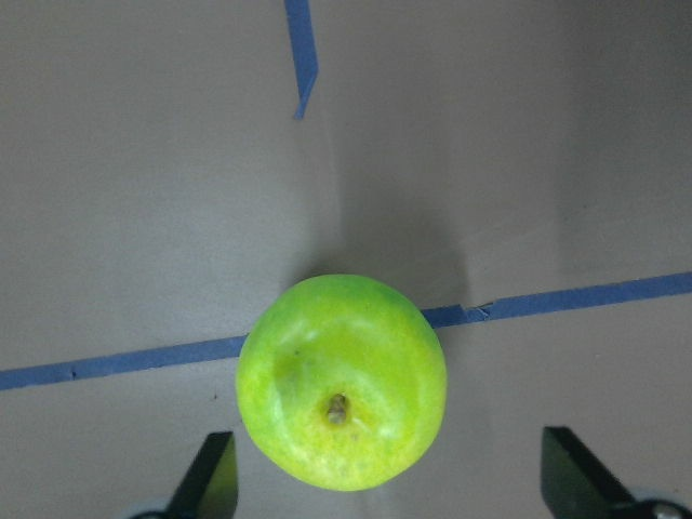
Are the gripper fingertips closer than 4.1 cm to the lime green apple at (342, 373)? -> Yes
